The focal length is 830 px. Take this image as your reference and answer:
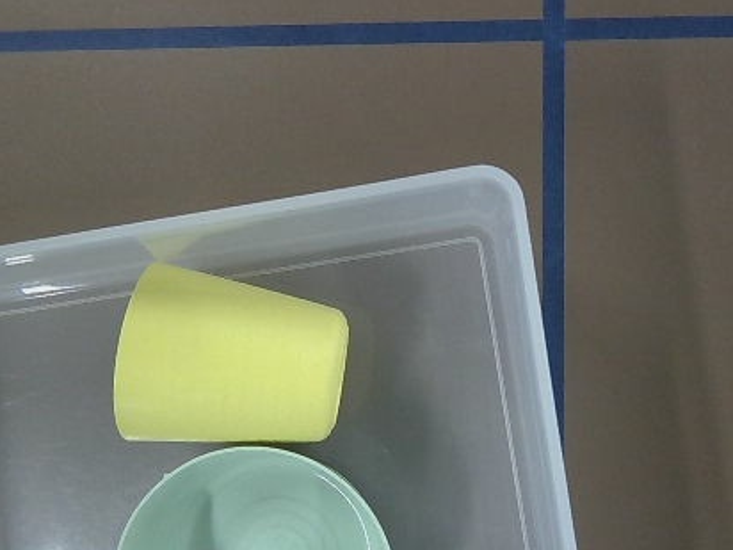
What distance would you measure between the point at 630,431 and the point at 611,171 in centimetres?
11.9

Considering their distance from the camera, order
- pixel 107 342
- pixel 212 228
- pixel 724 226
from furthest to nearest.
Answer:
pixel 107 342, pixel 724 226, pixel 212 228

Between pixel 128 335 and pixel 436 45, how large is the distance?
18.8cm

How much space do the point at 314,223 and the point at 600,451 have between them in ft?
0.54

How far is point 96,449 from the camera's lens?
40.2 cm

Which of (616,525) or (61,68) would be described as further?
(61,68)

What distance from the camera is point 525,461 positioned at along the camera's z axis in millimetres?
373

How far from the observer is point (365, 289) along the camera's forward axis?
386 mm

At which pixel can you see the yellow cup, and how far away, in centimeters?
(228, 374), 33.5 centimeters

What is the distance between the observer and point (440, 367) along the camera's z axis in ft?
1.25

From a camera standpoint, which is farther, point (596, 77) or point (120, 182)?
point (120, 182)

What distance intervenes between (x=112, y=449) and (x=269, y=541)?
0.09 meters

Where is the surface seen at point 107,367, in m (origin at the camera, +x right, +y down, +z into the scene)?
(-0.123, 0.044, 0.402)

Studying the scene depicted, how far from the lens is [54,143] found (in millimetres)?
409

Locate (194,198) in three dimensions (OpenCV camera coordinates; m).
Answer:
(-0.081, -0.036, 0.399)

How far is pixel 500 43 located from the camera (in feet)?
1.25

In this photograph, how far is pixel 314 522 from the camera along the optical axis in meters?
0.38

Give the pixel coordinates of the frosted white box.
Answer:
(516,333)

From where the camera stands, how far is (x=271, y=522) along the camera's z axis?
0.39 metres
